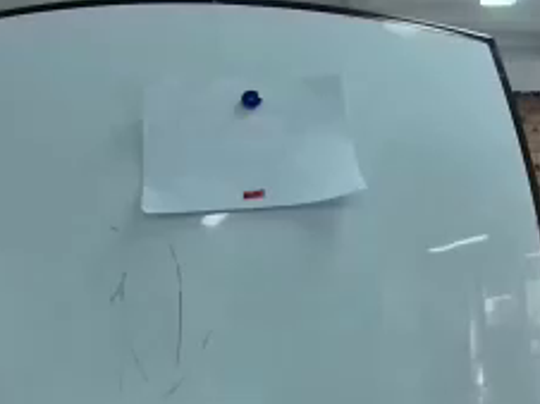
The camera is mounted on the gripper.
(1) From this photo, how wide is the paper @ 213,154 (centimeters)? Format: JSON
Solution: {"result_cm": 28.6}
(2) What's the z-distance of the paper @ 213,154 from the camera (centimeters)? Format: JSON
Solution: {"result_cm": 46.3}
